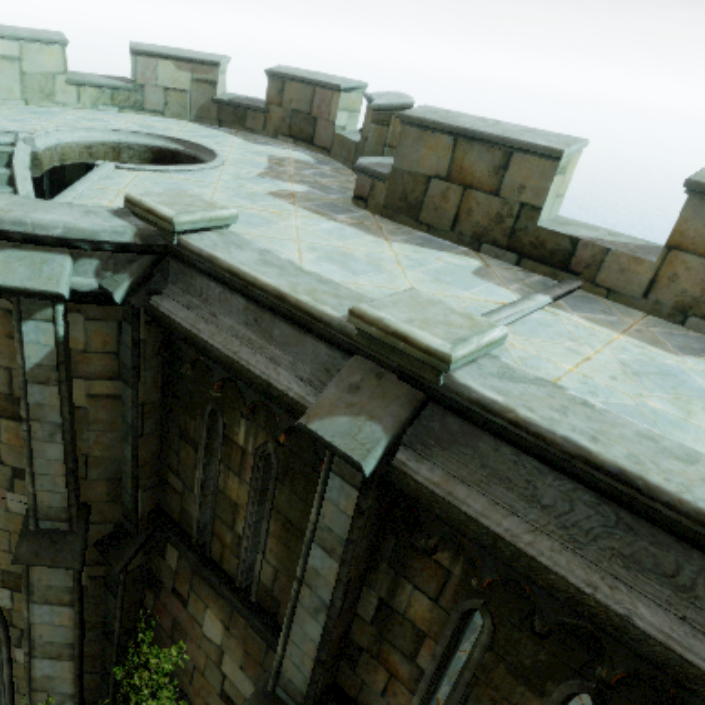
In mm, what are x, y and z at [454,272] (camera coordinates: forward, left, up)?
(7369, -1188, 957)

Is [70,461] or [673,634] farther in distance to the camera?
[70,461]

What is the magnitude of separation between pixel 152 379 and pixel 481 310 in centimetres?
422

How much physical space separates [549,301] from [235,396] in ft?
12.0

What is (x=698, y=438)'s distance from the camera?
4813 mm

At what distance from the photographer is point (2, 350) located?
705cm

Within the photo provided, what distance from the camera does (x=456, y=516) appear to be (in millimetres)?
4732

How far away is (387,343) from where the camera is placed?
476cm

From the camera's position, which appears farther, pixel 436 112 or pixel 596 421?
pixel 436 112

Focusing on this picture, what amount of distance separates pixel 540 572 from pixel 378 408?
1666mm

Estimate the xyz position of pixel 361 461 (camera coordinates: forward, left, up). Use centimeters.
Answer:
(457, -5, -86)

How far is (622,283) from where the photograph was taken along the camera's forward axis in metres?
7.35

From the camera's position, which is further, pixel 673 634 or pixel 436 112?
pixel 436 112

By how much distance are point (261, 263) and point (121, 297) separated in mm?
1783

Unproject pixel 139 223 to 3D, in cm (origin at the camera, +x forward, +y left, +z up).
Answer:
(646, 245, 148)

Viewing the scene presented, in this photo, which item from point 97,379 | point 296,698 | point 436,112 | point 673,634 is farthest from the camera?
point 436,112

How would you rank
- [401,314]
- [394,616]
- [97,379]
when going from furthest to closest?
[97,379]
[394,616]
[401,314]

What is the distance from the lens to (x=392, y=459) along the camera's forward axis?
5023 mm

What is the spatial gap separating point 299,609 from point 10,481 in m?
4.99

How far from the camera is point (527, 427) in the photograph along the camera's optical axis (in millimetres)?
4252

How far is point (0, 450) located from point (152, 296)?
354 cm

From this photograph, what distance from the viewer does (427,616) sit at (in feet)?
18.5

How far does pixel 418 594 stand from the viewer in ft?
18.6
